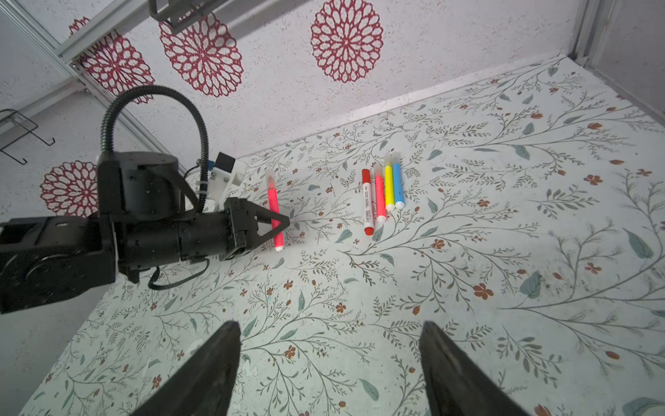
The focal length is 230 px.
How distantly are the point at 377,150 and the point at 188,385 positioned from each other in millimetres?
500

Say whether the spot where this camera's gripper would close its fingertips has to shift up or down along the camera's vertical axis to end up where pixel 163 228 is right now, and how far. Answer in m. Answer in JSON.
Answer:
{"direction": "up", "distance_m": 0.022}

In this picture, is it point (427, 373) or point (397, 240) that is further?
point (397, 240)

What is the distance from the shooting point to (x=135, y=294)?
54.4 centimetres

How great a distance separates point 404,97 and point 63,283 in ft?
2.218

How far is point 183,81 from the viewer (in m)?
0.665

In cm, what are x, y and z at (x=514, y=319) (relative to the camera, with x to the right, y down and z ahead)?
(19.8, 11.8, 24.9)

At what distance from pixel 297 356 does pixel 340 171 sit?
339 mm

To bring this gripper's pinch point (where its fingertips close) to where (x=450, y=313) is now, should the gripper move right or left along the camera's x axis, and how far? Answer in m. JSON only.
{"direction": "right", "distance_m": 0.144}

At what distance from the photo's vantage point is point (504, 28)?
0.490m

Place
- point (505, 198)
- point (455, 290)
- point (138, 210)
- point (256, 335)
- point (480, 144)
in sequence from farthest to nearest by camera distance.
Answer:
point (480, 144)
point (256, 335)
point (505, 198)
point (455, 290)
point (138, 210)

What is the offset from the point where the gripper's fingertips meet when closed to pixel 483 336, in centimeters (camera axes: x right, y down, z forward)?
(16.7, 8.5, 15.6)

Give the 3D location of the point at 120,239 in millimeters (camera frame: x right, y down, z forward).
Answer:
(-226, 38, 250)

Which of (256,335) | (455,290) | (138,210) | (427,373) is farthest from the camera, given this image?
(256,335)

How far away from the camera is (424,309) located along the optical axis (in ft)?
0.946

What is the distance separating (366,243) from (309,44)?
0.471m

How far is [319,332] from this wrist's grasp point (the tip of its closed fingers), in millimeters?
257

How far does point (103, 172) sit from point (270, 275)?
0.272 m

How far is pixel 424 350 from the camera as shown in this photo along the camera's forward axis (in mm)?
90

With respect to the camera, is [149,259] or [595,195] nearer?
[149,259]

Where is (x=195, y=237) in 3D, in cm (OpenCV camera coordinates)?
(-16.6, 4.1, 28.6)

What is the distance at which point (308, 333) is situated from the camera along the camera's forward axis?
12.86 inches

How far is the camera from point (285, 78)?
0.624m

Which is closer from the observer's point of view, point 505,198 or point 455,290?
point 455,290

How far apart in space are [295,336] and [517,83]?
60.8cm

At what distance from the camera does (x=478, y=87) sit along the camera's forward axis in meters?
0.514

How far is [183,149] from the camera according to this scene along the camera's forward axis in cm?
84.6
